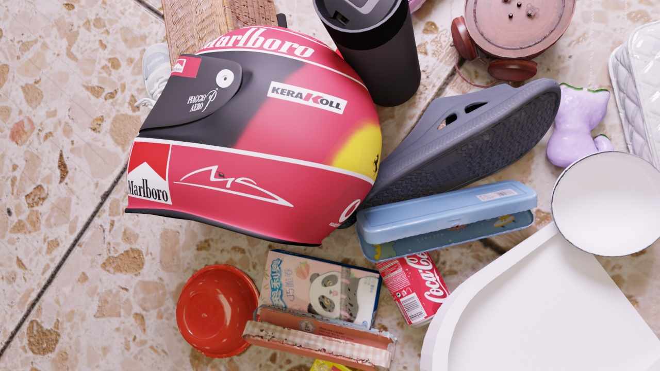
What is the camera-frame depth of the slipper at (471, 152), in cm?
57.3
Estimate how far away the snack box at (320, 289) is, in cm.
61.8
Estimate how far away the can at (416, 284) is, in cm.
57.5
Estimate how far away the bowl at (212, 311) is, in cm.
64.6
